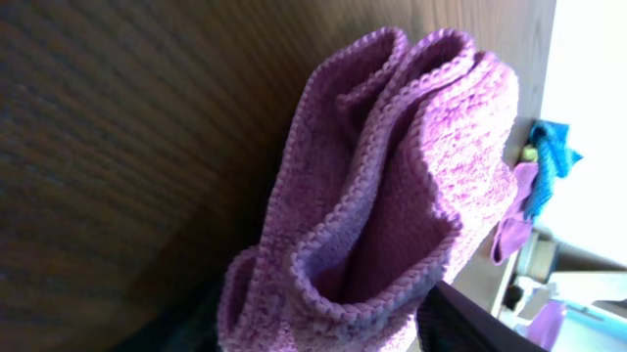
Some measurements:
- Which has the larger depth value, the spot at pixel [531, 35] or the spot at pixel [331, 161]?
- The spot at pixel [531, 35].
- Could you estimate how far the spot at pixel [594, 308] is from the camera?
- The camera is 176.8 centimetres from the spot at pixel [594, 308].
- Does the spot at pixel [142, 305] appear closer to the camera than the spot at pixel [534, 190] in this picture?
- yes
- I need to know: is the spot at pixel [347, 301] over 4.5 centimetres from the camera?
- yes
